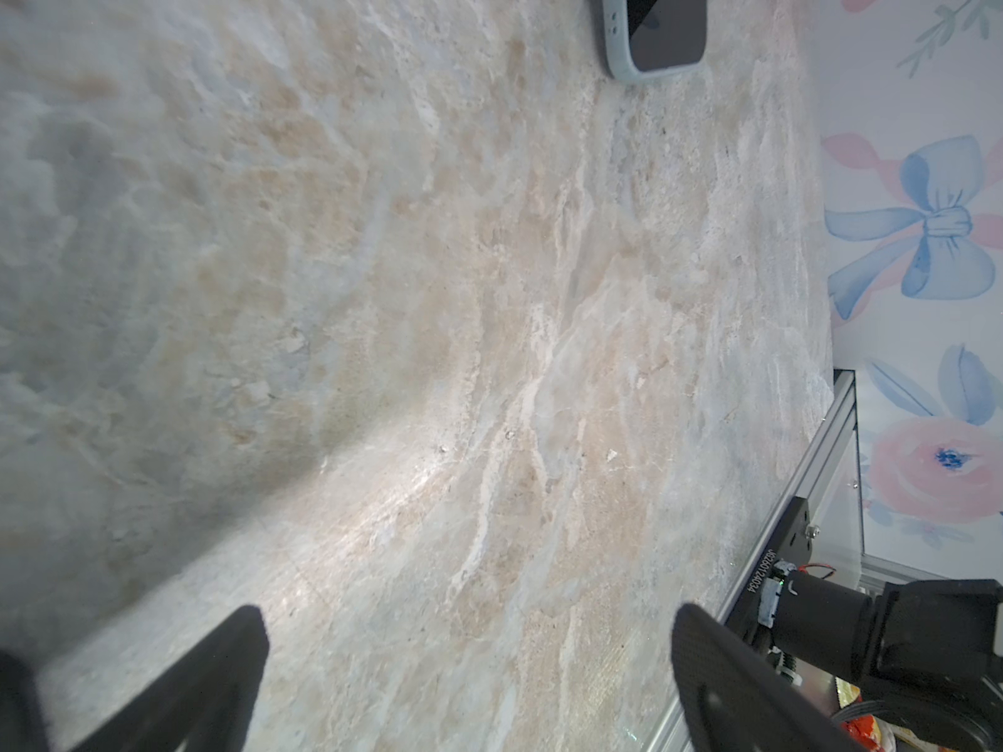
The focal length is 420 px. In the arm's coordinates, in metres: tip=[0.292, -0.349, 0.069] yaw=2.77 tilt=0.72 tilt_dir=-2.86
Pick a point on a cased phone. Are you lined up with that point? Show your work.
Cased phone: at (666, 32)
Where the gripper would land if lowered straight down: (363, 540)
Offset right in the picture ≈ 0.152 m
Offset up in the picture ≈ 0.206 m
Picture right, in the arm's axes = (cos(yaw), sin(yaw)) = (cos(2.77), sin(2.77)) = (-0.932, 0.363)
Picture up, in the arm's axes = (-sin(yaw), cos(yaw)) = (-0.363, -0.932)
Move = offset right × picture right + offset up × picture up = 0.152 × (-0.932, 0.363) + 0.206 × (-0.363, -0.932) = (-0.216, -0.137) m
Goal = tip + move = (0.292, -0.349) + (-0.216, -0.137) = (0.076, -0.486) m
Length of the move = √((-0.216)² + (-0.137)²) = 0.256 m
Lined up (within 0.02 m)? 0.256 ≥ 0.02, so no
